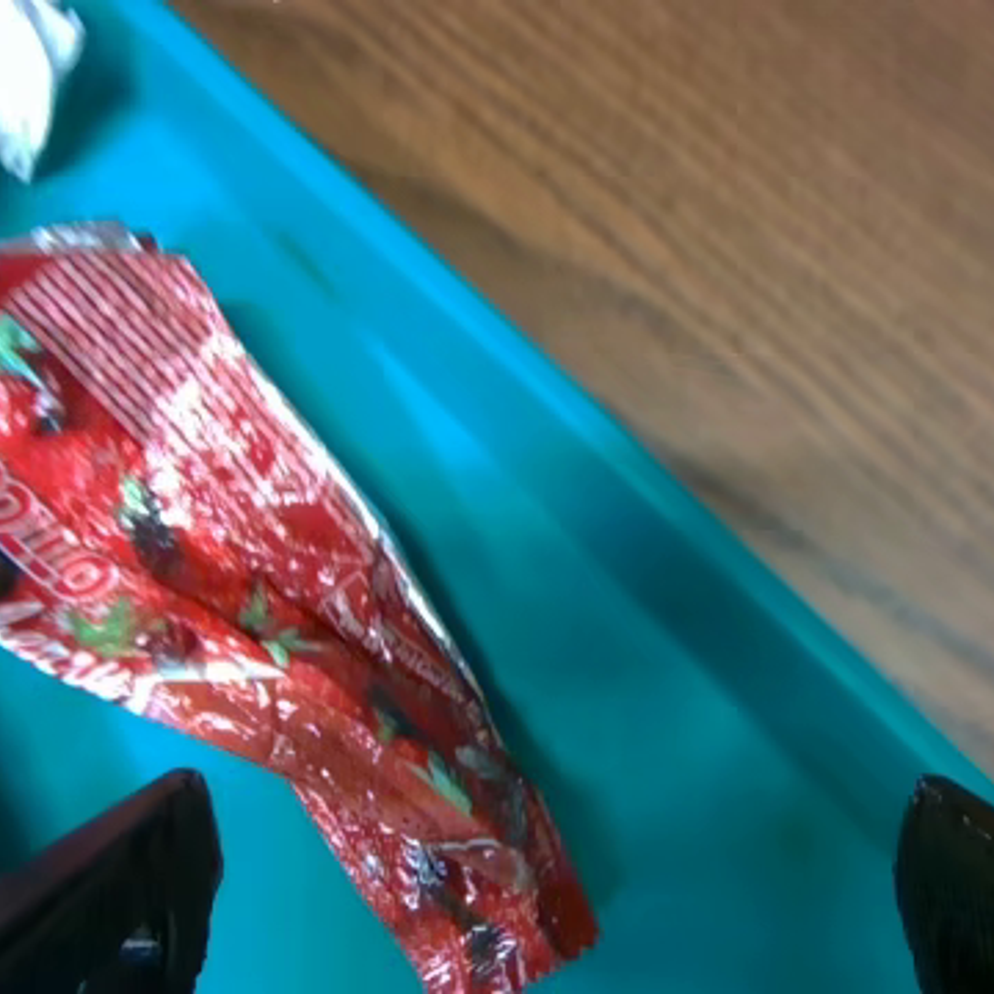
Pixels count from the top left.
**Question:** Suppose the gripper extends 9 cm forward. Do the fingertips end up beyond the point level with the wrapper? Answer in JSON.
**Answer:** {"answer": true}

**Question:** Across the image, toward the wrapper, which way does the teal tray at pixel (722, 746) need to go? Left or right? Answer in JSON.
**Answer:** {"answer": "left"}

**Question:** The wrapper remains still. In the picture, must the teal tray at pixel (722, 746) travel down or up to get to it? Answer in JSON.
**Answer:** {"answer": "up"}

